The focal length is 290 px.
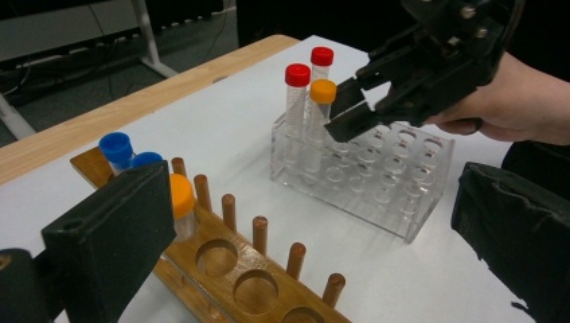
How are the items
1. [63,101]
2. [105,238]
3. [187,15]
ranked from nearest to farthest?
[105,238], [63,101], [187,15]

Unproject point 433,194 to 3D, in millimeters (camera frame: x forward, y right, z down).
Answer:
(227, 116, 25)

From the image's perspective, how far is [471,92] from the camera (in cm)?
20.0

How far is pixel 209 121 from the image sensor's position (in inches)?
15.39

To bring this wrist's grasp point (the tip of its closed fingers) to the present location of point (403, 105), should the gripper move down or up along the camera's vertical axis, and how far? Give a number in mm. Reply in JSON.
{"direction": "up", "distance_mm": 48}

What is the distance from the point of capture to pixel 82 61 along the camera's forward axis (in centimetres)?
180.2

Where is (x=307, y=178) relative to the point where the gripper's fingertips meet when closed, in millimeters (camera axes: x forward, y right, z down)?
(183, 13, 9)

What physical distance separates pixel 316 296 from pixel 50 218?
26.5 cm

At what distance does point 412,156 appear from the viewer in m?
0.258

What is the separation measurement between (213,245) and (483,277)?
234mm

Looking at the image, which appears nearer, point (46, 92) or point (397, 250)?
point (397, 250)

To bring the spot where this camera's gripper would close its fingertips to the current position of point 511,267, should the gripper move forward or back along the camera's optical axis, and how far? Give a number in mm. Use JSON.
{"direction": "back", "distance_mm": 44}

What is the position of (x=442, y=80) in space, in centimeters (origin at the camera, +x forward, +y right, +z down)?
(19.6, 10.7, -5.5)

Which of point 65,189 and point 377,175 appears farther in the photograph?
point 65,189

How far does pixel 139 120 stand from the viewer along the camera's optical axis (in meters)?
0.384

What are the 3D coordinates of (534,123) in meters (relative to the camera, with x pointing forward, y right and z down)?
(0.214, 0.184, -0.029)

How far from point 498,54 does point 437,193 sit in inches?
4.09

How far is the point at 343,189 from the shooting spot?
280mm

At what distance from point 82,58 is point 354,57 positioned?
6.358ft

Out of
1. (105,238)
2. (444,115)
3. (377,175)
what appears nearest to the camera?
(105,238)

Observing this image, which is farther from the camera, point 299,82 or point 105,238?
point 299,82

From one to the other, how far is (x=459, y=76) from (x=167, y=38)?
2350mm

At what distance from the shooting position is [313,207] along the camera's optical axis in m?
0.297

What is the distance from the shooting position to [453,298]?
23.7 cm

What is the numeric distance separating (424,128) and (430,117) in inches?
8.07

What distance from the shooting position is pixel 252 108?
420 millimetres

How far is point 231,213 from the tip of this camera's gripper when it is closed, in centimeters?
11.1
